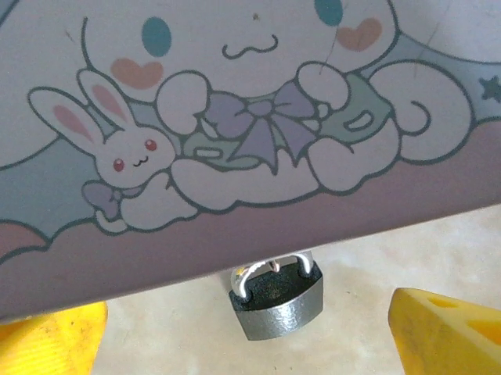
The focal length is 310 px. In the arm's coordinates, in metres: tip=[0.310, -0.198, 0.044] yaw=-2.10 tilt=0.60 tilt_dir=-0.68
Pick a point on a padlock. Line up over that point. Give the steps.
Padlock: pixel (275, 301)
Going straight down, the gripper lands at: (244, 293)
Gap right in the image ≈ 0.011 m
Gap up in the image ≈ -0.003 m
Image right, in the arm's axes = (cos(yaw), sin(yaw)) = (cos(-2.10), sin(-2.10)) = (-0.505, -0.863)
Image up, in the arm's axes = (-sin(yaw), cos(yaw)) = (0.863, -0.505)
Move = gap right · image right + gap up · image up = 0.011 · (-0.505, -0.863) + (-0.003) · (0.863, -0.505) = (-0.008, -0.008) m
New position = tip + move = (0.310, -0.198) + (-0.008, -0.008) = (0.302, -0.206) m
Distance to move = √((-0.008)² + (-0.008)²) = 0.011 m
Lined up already (within 0.02 m)? 0.011 < 0.02, so yes
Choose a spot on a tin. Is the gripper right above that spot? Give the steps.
Tin: pixel (235, 117)
Going straight down, the gripper lands at: (244, 293)
Gap right in the image ≈ -0.007 m
Gap up in the image ≈ 0.042 m
Image right, in the arm's axes = (cos(yaw), sin(yaw)) = (cos(-2.10), sin(-2.10)) = (-0.505, -0.863)
Image up, in the arm's axes = (-sin(yaw), cos(yaw)) = (0.863, -0.505)
Move = gap right · image right + gap up · image up = -0.007 · (-0.505, -0.863) + 0.042 · (0.863, -0.505) = (0.040, -0.015) m
New position = tip + move = (0.310, -0.198) + (0.040, -0.015) = (0.350, -0.213) m
Distance to move = √(0.040² + (-0.015)²) = 0.043 m
Lined up (within 0.02 m)? 0.043 ≥ 0.02, so no
